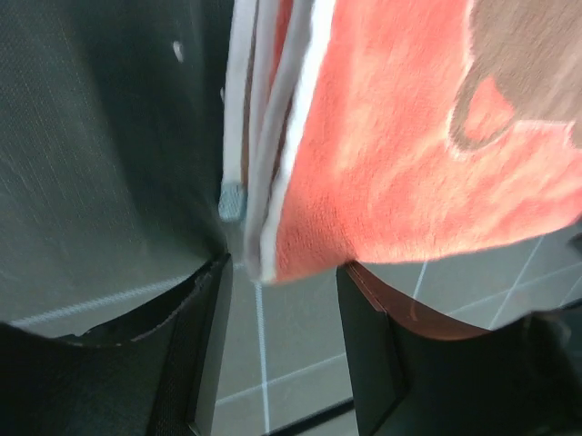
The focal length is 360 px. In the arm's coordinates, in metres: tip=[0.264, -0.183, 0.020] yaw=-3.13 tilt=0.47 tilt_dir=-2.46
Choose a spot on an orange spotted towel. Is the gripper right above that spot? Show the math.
Orange spotted towel: at (401, 131)
Spot straight below the gripper: (274, 247)
Offset right in the image: about 0.040 m
Offset up in the image: about 0.057 m
Image right, in the arm's axes = (cos(yaw), sin(yaw)) = (cos(-3.13), sin(-3.13)) = (-1.000, -0.012)
Image up, in the arm's axes = (-sin(yaw), cos(yaw)) = (0.012, -1.000)
Move = offset right * image right + offset up * image up = 0.040 * (-1.000, -0.012) + 0.057 * (0.012, -1.000) = (-0.039, -0.057) m
Goal = tip + move = (0.264, -0.183) + (-0.039, -0.057) = (0.225, -0.240) m
Length of the move = sqrt((-0.039)^2 + (-0.057)^2) = 0.069 m
Lined up (within 0.02 m)? 0.069 >= 0.02, so no
